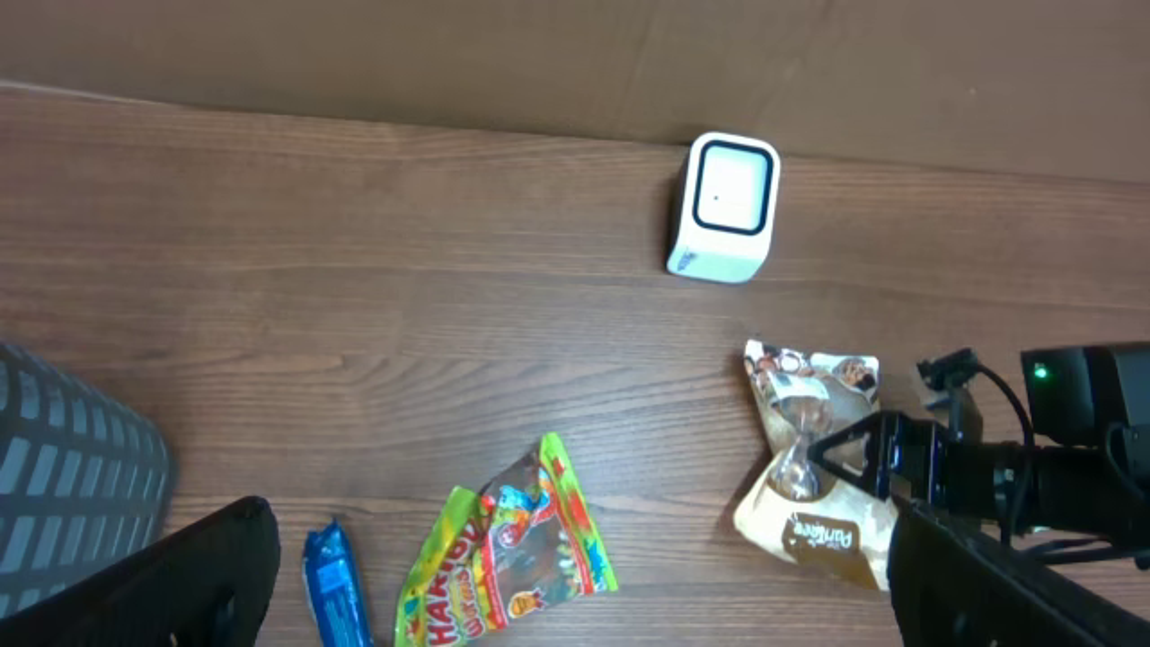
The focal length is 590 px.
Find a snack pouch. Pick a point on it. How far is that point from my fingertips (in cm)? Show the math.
Where the fingertips would meet: at (573, 531), depth ≈ 9.5 cm
Snack pouch: at (513, 556), depth ≈ 44.4 cm
Forward = object depth - fingertip depth = 44.4 - 9.5 = 34.9 cm
Right of the fingertips ≈ -5.0 cm
Down from the fingertips ≈ 14.2 cm
Straight-line distance = sqrt(forward^2 + right^2 + down^2) = sqrt(34.9^2 + (-5.0)^2 + 14.2^2) = 38.0 cm
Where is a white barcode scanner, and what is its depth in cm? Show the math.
Position in the image: (732, 168)
Edge pixels: (713, 279), (734, 135)
Size in the image = sqrt((734 - 713)^2 + (279 - 135)^2) = 146 px
Physical size ≈ 13.8 cm
Distance from the camera = focal length * physical size / size in the image = 590 * 13.8 / 146 = 55.8 cm
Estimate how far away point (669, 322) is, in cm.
58.1
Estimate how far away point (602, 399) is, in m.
0.546
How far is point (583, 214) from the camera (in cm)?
60.5
